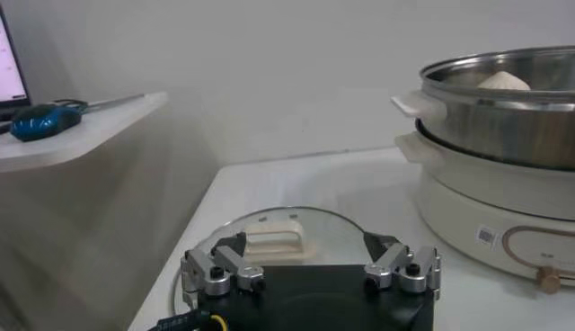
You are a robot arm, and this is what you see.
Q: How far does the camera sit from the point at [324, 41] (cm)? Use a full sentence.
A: The distance between the lens and the point at [324, 41] is 62.8 cm.
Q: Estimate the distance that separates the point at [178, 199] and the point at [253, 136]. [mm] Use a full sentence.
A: The real-world distance between the point at [178, 199] and the point at [253, 136] is approximately 279 mm.
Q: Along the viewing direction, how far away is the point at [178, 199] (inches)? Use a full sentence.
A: Relative to the camera, the point at [178, 199] sits at a depth of 31.5 in.
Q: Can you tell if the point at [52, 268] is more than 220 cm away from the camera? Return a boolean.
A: False
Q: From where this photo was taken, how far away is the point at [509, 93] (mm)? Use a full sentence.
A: The point at [509, 93] has a depth from the camera of 270 mm.
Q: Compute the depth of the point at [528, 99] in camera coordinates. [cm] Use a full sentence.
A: In this image, the depth of the point at [528, 99] is roughly 26.0 cm.
